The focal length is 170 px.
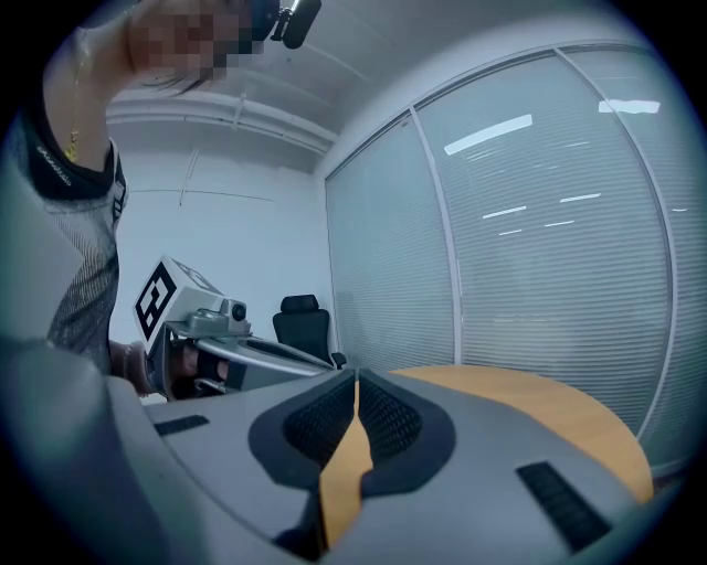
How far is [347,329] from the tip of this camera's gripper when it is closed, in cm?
137.4

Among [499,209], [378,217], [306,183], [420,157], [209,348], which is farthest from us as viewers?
[306,183]

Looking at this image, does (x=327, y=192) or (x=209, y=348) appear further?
(x=327, y=192)

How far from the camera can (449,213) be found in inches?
30.37

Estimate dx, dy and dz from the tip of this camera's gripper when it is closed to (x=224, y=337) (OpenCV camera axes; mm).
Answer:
(-112, -5, 19)

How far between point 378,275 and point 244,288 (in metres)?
1.159

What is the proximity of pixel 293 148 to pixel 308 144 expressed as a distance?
531 mm

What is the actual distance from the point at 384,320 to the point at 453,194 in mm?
877

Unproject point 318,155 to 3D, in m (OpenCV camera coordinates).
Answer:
(-0.450, -1.578, 1.705)

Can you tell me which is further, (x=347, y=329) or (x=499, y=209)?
(x=347, y=329)

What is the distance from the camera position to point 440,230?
82.1cm

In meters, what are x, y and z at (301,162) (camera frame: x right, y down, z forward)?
(-0.678, -1.513, 1.745)

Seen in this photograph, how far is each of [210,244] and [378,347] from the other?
164.9cm

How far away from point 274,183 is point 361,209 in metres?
1.096

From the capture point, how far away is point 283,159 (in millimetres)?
1615

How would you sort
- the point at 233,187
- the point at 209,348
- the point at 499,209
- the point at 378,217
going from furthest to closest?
the point at 233,187 → the point at 378,217 → the point at 499,209 → the point at 209,348

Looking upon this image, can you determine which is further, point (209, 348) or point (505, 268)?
point (505, 268)

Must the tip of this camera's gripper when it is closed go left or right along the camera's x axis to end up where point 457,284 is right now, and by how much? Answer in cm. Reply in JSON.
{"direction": "right", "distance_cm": 52.0}

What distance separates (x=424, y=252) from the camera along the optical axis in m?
0.898

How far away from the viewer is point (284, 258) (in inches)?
61.23

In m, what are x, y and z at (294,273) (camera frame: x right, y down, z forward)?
(-0.609, -0.113, 1.596)

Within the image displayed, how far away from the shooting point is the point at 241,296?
4.262 ft

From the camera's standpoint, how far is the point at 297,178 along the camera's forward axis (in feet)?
5.596

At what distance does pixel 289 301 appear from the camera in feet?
4.866

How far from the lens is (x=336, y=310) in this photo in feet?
5.074

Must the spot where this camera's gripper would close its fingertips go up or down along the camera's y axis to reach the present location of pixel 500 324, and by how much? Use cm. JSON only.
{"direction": "down", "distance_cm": 13.3}
